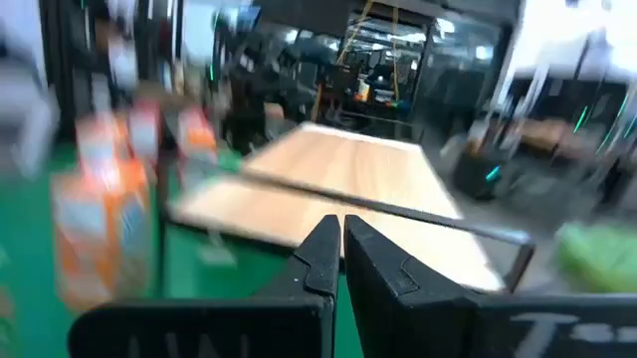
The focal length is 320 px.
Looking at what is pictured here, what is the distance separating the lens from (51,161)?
577 mm

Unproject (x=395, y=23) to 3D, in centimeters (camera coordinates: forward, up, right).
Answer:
(299.4, 143.2, 74.4)

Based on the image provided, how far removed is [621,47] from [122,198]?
377.4cm

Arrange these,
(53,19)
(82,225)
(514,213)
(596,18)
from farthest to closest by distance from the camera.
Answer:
1. (596,18)
2. (514,213)
3. (53,19)
4. (82,225)

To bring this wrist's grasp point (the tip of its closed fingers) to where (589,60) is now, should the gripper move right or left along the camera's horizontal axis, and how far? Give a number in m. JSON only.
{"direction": "right", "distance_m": 2.369}

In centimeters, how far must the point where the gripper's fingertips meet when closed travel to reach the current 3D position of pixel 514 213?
292.2

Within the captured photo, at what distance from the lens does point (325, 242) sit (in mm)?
82

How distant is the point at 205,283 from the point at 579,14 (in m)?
3.86

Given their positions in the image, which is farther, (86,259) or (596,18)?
(596,18)

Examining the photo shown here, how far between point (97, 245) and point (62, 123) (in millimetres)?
528

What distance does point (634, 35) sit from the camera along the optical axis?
2.63m

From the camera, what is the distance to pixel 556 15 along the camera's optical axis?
2.96 meters

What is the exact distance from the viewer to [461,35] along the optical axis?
3177 millimetres

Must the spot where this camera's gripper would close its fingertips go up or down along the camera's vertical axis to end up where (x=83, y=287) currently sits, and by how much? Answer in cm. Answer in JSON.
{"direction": "down", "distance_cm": 8.0}

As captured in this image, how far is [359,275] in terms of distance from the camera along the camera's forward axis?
8.2 cm

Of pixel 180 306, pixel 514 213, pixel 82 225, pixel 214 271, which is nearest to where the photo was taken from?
pixel 180 306

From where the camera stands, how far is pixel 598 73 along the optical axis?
8.969 feet

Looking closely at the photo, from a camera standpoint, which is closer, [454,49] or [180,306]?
[180,306]

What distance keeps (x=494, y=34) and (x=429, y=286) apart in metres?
3.91

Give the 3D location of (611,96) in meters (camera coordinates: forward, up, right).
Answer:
(2.677, 0.671, 2.474)

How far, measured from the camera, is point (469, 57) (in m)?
3.23

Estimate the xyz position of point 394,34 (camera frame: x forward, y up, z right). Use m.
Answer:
(3.009, 1.335, 0.738)

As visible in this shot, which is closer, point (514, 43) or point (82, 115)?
point (82, 115)

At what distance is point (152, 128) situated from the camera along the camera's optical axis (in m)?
0.55

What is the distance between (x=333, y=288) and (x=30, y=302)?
34.9cm

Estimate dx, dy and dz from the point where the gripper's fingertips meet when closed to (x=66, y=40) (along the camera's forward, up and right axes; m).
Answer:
(0.543, 0.298, -0.518)
